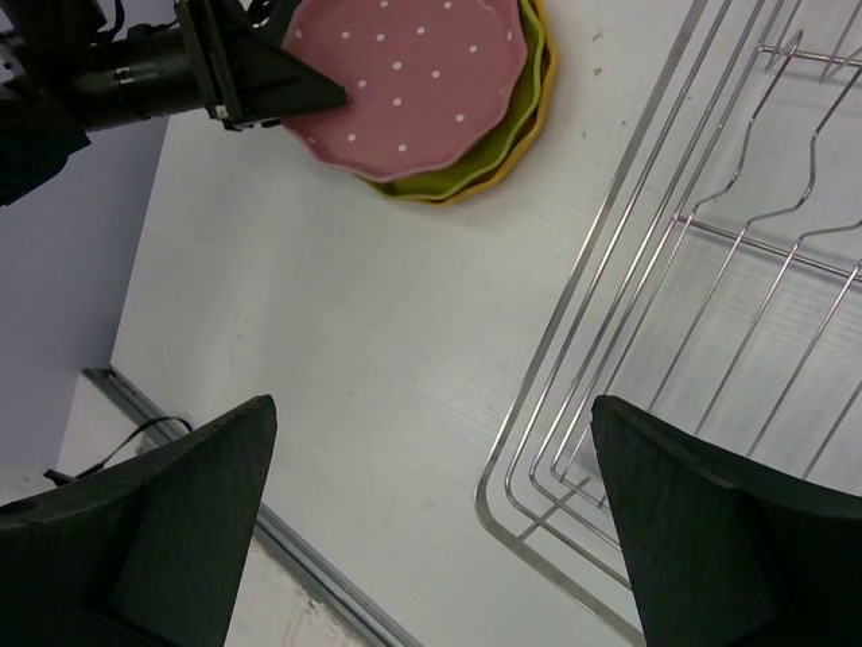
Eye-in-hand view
(1) Tell me the distance from the viewpoint to the pink plate at (428, 68). Measure in m.
Solution: The camera is 0.413 meters from the pink plate at (428, 68).
(2) How far left/right must the TCP travel to sit in line with the dish rack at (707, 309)? Measure in m.
Solution: Roughly 0.179 meters right.
(3) If the end effector travels 0.4 meters straight along where it's pointed, does it stop short of the yellow plate at (548, 59)?
Solution: No.
(4) how far left or right do the fingers have to go to be in line with the lime green plate at (435, 185)
Measure in m.
Solution: 0.003 meters right, more or less.
(5) Could you work out how far sideways the hand has to go to line up with the pink plate at (428, 68)? Measure in m.
Solution: Close to 0.002 meters left.
(6) Which side would I find the yellow plate at (548, 59) on relative to my fingers, left or right?
Solution: The answer is right.
(7) How far does the TCP still need to travel forward to reach the level of the lime green plate at (435, 185)? Measure in m.
Solution: 0.292 meters from the fingertips.
